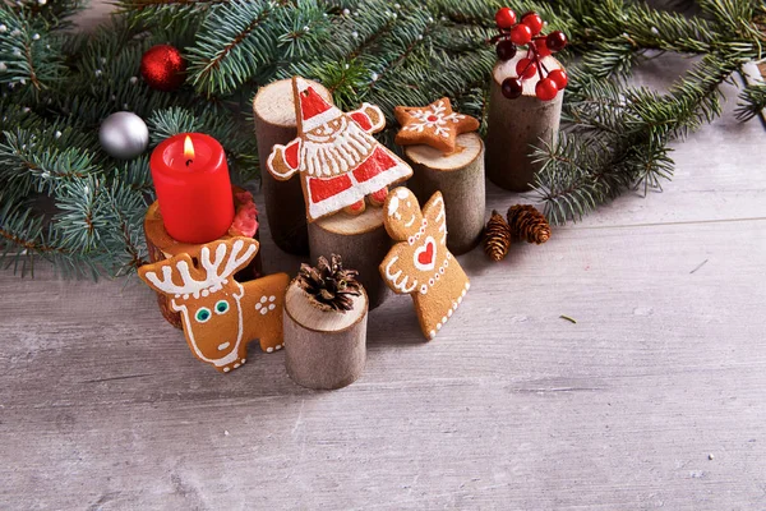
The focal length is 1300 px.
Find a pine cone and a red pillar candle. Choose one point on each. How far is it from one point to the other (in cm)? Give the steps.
Pine cone: at (330, 284), depth ≈ 87.8 cm
Red pillar candle: at (193, 187), depth ≈ 87.2 cm
Gap across the image ≈ 11.2 cm
Depth gap = 87.8 - 87.2 = 0.6 cm
Distance = √(gap across the image² + depth gap²) = √(11.2² + 0.6²) = 11.2 cm
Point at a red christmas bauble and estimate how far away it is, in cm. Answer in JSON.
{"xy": [164, 68], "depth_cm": 104.9}
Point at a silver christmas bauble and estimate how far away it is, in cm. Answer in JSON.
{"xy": [124, 136], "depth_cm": 100.7}
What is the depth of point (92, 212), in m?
0.950
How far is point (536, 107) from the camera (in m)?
1.004
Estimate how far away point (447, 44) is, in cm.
111.1
